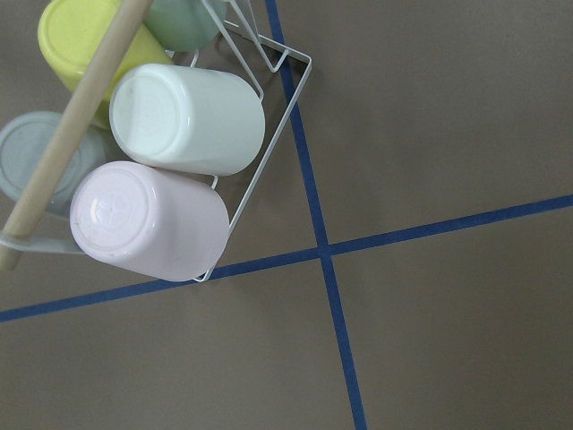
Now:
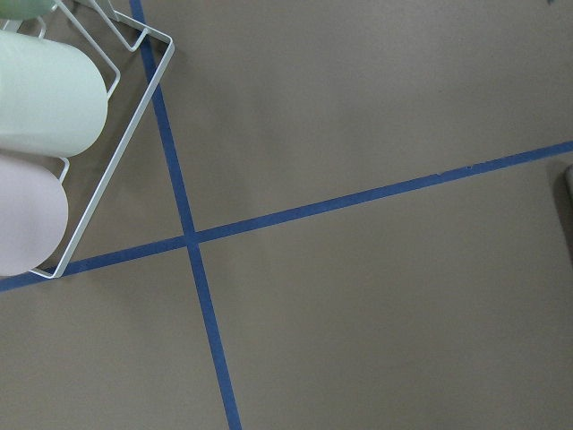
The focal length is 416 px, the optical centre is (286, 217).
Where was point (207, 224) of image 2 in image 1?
[340, 237]
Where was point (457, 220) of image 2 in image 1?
out of view
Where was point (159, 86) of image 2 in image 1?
[297, 104]
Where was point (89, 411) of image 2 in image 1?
[229, 405]
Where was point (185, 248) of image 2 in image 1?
[319, 260]
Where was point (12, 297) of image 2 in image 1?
[166, 297]
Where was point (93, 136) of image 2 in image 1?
[251, 157]
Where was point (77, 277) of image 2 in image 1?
[221, 281]
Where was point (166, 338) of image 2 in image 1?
[300, 344]
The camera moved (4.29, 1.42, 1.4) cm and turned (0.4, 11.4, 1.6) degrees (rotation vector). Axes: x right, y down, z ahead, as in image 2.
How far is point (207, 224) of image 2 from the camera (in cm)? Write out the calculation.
Match in image 1: (340, 237)
Lens distortion: small
With the camera's turn undone = (340, 237) rotated by (-0.4, -11.4, -1.6) degrees = (257, 239)
Shift in x = 257 - 207 = 50 px
Pixels from centre = 257 - 286 = -29 px
Depth = (focal length * move right - pixels from centre * move ahead) / shift = (416 * 4.29 - (-29) * 1.4) / 50 = (1784.64 - (-40.6)) / 50 = 1825.24 / 50 = 36.5 cm
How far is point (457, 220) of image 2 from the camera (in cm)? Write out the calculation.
Match in image 1: out of view, so can't triangulate
Estimated depth ~ 38.9 cm
